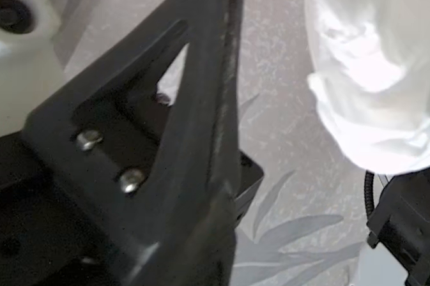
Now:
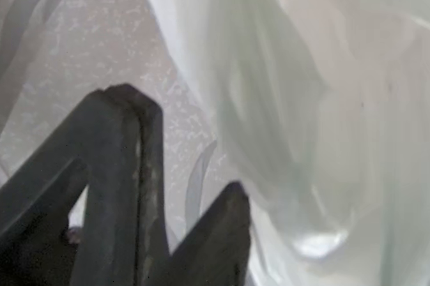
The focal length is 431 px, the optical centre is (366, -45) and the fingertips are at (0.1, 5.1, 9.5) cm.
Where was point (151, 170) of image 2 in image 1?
[233, 37]
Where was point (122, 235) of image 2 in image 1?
[210, 78]
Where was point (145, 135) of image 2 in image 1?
[232, 9]
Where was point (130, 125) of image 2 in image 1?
out of view
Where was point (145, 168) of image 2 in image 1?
[230, 35]
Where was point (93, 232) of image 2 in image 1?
[192, 71]
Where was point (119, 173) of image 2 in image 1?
[211, 32]
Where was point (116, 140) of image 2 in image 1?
[212, 7]
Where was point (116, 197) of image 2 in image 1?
[209, 48]
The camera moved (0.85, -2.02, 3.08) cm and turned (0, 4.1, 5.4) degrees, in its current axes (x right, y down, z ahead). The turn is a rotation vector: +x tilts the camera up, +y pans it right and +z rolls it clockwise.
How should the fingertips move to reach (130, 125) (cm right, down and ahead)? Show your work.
Same point in image 1: out of view, so can't triangulate
Depth ≈ 10.9 cm
Right of the camera ≈ -6.0 cm
Down from the camera ≈ 4.0 cm
Offset = (right, down, depth) - fingertips = (-6.0, 4.0, 10.9) - (0.1, 5.1, 9.5) = (-6.1, -1.1, 1.4) cm
Between the fingers? no
